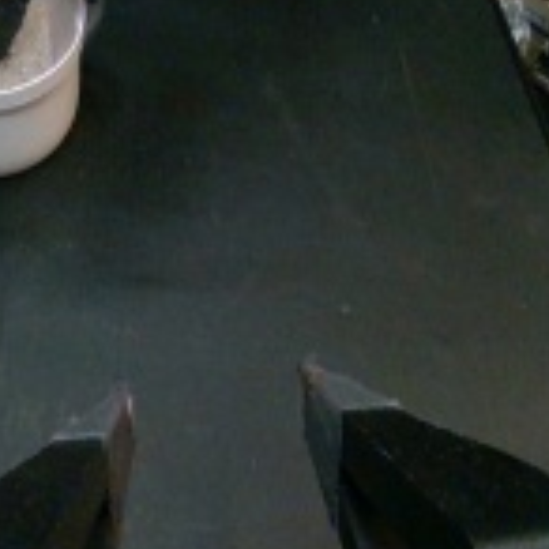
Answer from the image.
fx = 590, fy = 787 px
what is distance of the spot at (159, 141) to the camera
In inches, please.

Approximately 15.1 in.

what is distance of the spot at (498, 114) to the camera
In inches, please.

Approximately 18.9 in.

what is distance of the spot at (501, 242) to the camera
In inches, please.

Approximately 16.3 in.

